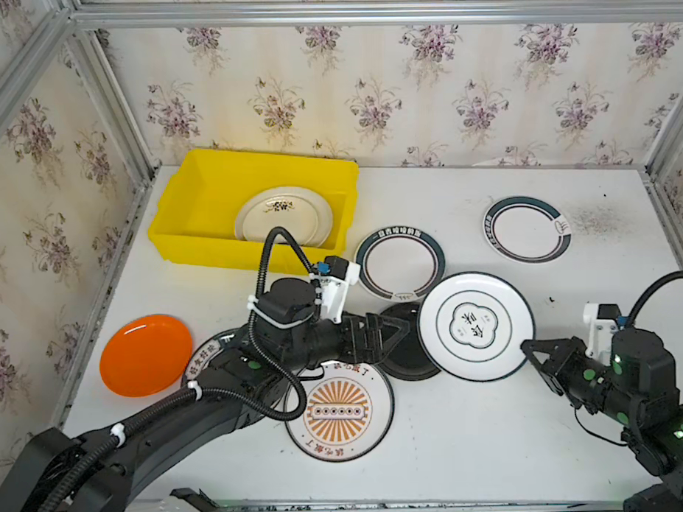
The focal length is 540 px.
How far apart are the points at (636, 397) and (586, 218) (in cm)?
58.8
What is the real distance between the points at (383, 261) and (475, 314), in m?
0.28
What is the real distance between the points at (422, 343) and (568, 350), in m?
0.21
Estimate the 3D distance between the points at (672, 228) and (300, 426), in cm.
89.2
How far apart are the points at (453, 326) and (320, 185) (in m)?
0.47
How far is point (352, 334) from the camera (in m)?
0.72
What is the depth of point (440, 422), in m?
0.86
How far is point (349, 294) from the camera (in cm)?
75.3
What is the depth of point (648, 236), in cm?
113.5
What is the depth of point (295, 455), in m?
0.82
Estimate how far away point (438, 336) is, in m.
0.83
